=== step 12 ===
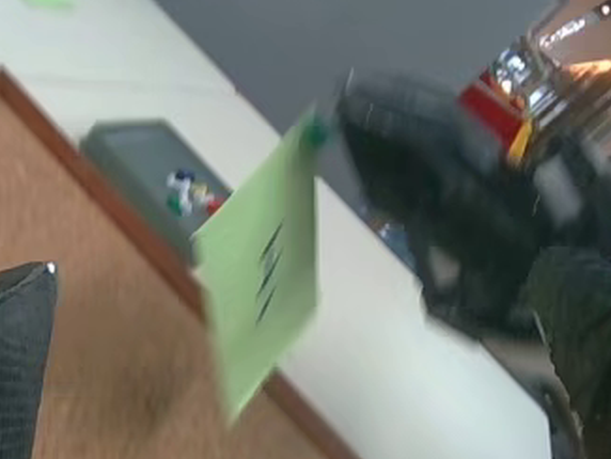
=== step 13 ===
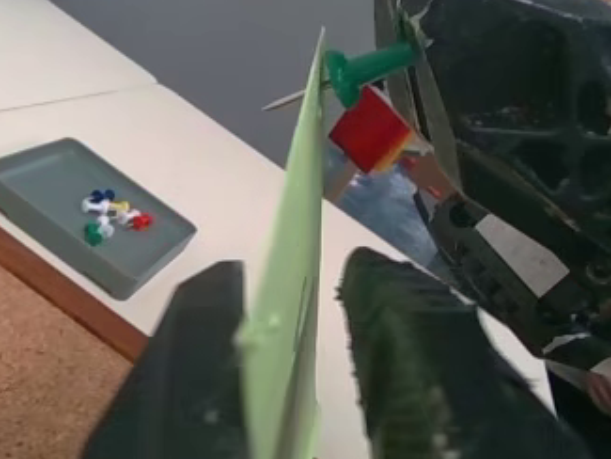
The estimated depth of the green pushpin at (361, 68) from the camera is 116 mm.
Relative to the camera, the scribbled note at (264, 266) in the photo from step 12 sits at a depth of 203 mm.
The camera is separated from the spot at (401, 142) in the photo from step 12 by 171 mm.
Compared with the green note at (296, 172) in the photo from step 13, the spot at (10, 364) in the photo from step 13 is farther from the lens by 131 mm.
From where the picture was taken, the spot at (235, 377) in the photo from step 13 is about 67 mm away.
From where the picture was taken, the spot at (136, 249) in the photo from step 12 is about 304 mm away.
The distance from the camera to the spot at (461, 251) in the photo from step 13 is 175 mm.
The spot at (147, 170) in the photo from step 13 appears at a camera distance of 471 mm.
